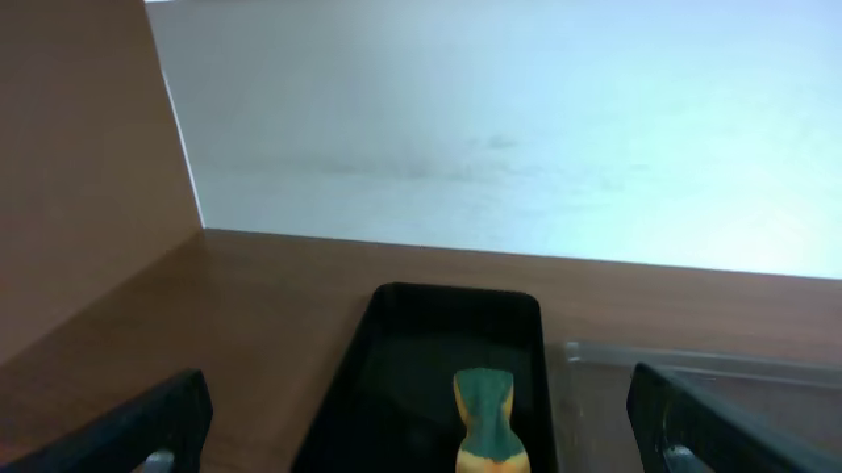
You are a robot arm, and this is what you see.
Operator: What advance is still needed to bring the fingertips level with the black tray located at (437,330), in cm? Format: JSON
Robot: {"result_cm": 32}
